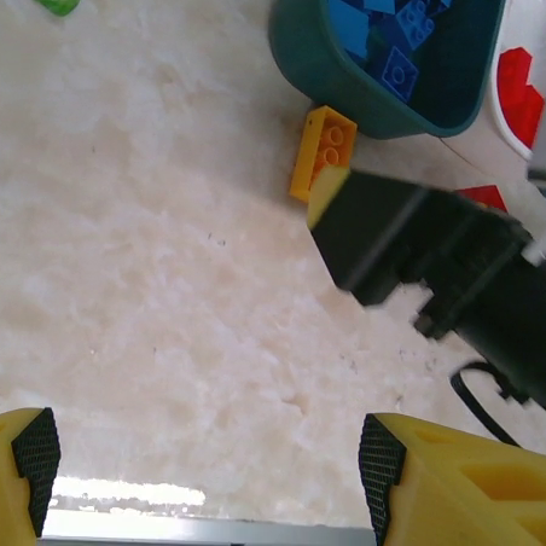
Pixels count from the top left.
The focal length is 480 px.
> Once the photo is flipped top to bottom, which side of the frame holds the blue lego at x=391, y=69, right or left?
Right
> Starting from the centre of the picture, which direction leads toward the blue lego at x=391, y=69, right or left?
Right
